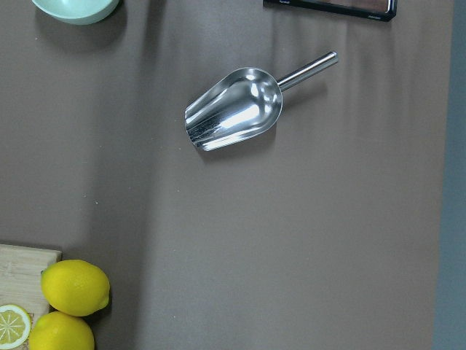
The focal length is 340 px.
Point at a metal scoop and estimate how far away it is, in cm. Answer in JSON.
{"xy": [242, 106], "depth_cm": 48.9}
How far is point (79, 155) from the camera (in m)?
0.49
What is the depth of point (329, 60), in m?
0.47
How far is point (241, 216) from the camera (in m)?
0.50
